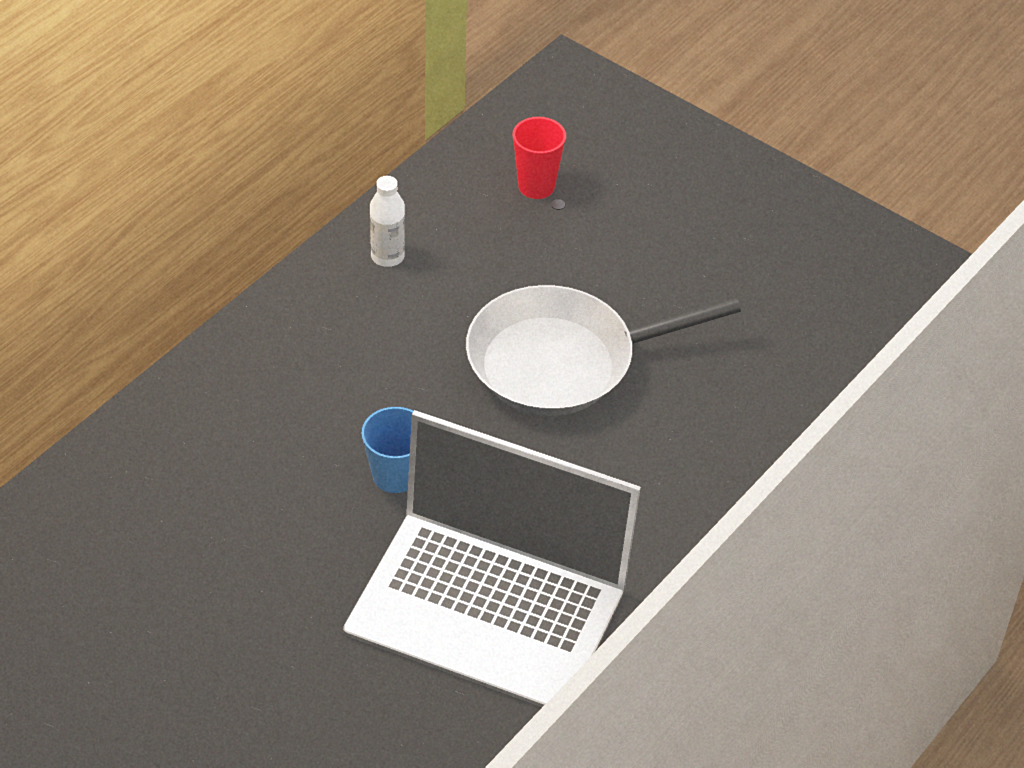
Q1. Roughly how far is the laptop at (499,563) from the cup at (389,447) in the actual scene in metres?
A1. approx. 0.25 meters

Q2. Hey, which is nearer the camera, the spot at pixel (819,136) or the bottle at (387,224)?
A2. the bottle at (387,224)

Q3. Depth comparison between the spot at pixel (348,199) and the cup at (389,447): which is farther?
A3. the spot at pixel (348,199)

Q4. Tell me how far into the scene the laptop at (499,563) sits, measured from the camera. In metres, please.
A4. approx. 3.14 meters

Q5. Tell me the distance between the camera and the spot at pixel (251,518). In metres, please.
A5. approx. 3.20 meters

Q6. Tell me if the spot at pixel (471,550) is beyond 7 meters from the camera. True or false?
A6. false

